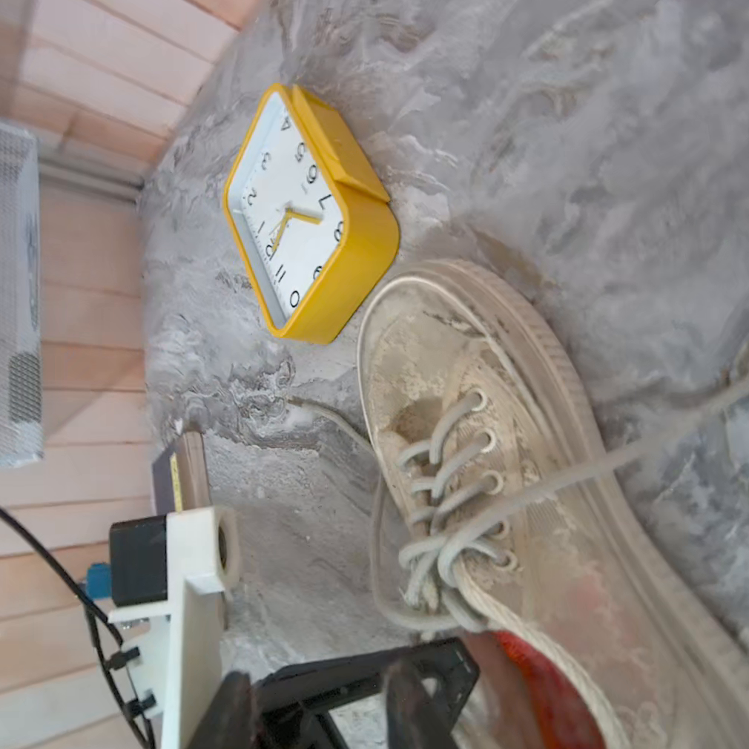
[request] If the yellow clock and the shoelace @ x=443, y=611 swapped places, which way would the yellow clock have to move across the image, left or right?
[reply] right
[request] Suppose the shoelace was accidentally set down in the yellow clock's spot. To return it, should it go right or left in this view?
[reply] right
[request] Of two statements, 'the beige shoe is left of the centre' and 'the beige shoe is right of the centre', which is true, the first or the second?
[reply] the second
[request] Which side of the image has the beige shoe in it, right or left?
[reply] right
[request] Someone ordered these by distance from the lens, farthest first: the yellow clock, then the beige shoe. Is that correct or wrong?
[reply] correct
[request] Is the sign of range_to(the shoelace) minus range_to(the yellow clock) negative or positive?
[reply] negative
